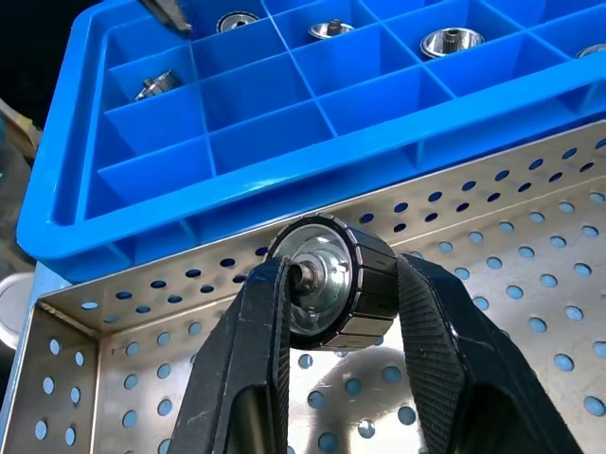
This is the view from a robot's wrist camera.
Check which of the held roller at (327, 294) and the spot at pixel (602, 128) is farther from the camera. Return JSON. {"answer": "spot at pixel (602, 128)"}
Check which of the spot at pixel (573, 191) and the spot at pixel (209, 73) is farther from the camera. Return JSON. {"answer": "spot at pixel (209, 73)"}
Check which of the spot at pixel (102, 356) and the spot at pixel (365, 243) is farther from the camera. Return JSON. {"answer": "spot at pixel (102, 356)"}
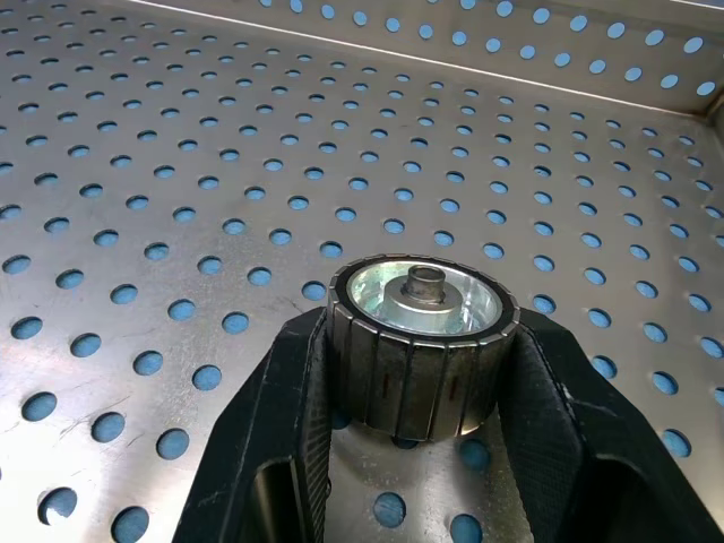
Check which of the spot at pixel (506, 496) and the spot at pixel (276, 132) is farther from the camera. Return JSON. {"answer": "spot at pixel (276, 132)"}
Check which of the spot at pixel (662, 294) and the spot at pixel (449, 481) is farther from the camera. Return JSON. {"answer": "spot at pixel (662, 294)"}
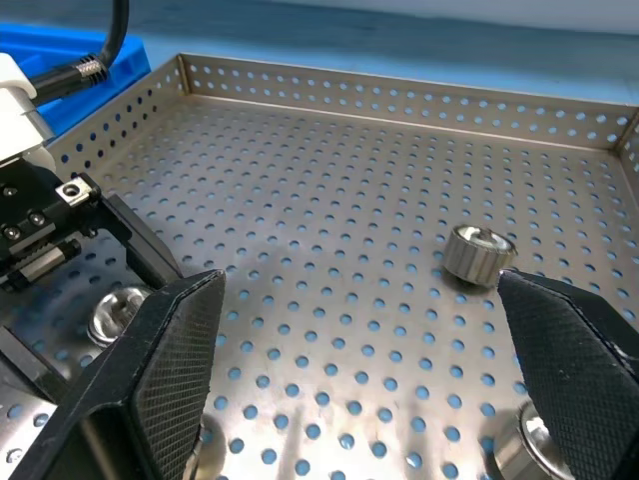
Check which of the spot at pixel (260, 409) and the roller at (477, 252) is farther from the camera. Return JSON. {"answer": "roller at (477, 252)"}
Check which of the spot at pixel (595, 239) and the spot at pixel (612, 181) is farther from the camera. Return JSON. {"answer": "spot at pixel (612, 181)"}
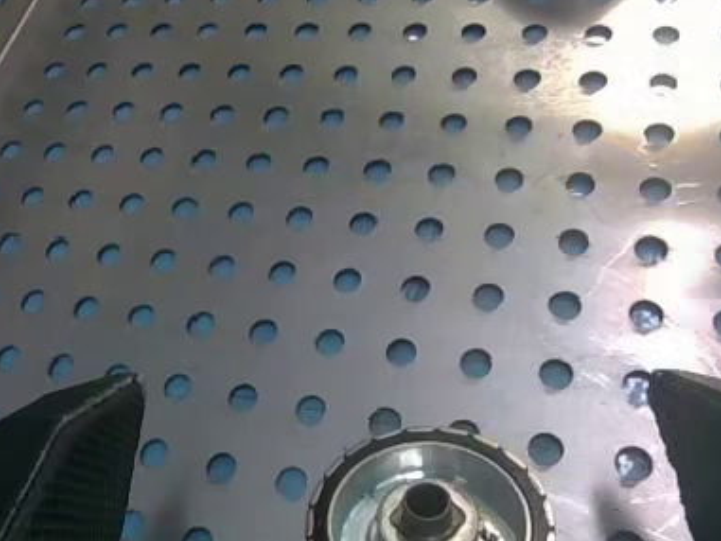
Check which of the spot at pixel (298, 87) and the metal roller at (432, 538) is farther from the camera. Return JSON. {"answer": "spot at pixel (298, 87)"}
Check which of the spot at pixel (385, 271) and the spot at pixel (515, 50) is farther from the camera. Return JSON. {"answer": "spot at pixel (515, 50)"}
